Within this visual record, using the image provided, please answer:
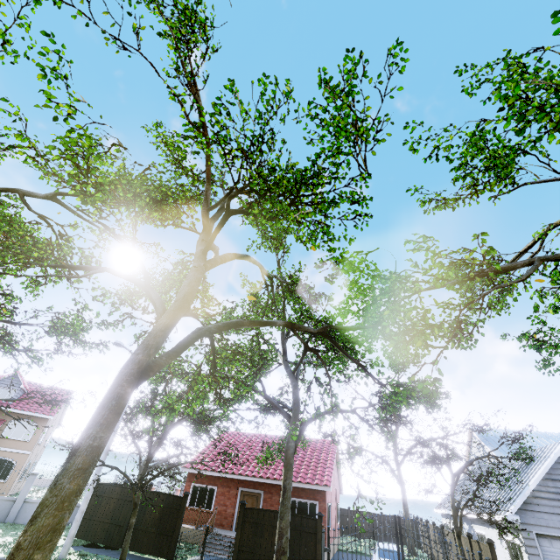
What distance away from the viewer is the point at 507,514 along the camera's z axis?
1254cm

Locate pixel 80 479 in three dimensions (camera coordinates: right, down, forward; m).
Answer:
(-3.21, 3.20, 4.50)

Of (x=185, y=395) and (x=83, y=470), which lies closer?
(x=83, y=470)

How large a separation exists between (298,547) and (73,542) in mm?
11440

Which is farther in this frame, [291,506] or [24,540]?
[291,506]

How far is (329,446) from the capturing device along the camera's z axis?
22.6 metres

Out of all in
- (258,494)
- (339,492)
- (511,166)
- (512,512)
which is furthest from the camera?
(339,492)

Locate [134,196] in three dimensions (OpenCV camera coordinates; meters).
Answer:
(-5.46, -3.13, 10.48)

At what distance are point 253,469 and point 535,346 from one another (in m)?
18.1

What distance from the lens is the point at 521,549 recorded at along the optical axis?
12344 millimetres

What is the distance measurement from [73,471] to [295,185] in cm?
731

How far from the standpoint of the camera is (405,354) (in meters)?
10.0

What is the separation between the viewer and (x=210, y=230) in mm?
9516

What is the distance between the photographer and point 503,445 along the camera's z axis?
2178cm

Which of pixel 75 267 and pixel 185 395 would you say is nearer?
pixel 185 395

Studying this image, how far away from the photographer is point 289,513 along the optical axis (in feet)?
36.8

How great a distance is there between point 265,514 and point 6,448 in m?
26.1

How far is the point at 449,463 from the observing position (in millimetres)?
14906

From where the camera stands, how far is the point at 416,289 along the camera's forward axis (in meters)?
6.70

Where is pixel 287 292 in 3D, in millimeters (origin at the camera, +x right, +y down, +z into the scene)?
(405, 692, 15266)

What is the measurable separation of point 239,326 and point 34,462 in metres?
38.0

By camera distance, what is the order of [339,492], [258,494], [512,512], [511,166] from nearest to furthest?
[511,166], [512,512], [258,494], [339,492]

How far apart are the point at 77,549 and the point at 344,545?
19.2 meters
